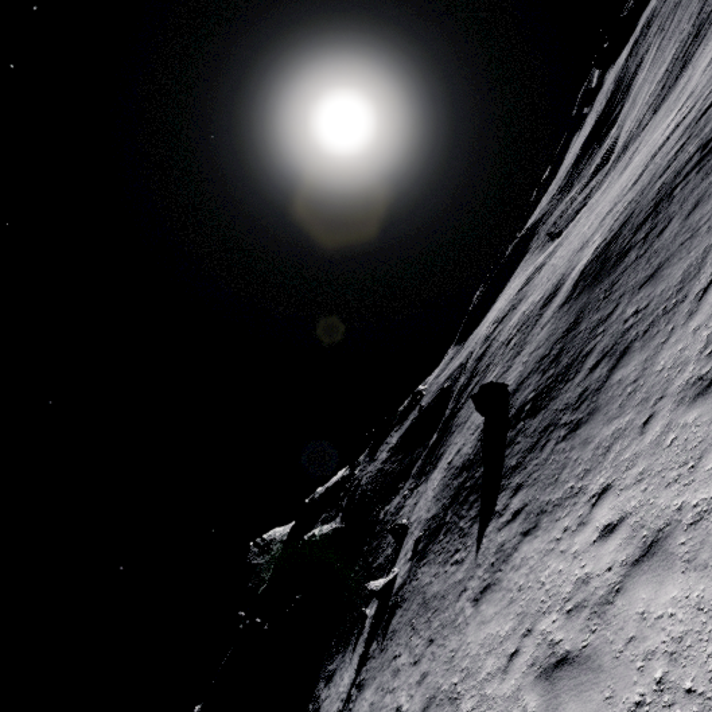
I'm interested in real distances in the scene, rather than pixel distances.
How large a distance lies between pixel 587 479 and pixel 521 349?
1283 cm

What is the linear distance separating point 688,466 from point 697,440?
38cm

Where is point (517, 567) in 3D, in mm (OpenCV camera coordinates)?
(3045, 4034, 8141)

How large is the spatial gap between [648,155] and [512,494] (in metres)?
17.7

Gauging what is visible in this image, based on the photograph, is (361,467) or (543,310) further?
(361,467)

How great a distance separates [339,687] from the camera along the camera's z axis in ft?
63.4

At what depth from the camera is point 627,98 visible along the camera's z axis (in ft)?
148

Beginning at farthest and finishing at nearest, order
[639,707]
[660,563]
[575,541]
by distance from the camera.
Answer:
[575,541], [660,563], [639,707]

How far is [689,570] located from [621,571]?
1.10 m

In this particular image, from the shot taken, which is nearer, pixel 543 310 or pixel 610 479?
pixel 610 479

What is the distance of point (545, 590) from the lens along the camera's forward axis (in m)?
6.56

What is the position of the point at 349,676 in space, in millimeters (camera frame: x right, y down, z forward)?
(-303, 14132, 18025)

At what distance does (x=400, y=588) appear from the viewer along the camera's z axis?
17.1m

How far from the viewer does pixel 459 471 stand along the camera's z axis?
18181mm

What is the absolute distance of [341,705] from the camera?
1581 cm

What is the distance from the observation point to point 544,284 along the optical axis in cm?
2407

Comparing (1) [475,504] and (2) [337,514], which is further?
(2) [337,514]

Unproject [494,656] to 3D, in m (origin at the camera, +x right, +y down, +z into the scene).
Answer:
(2.19, 4.78, 6.68)

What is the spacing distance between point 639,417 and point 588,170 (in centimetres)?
4582

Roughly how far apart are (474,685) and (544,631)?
6.13 ft

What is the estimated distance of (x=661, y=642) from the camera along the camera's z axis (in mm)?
3854

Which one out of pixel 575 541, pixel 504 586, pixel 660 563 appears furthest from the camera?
pixel 504 586

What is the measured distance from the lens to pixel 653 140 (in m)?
22.0
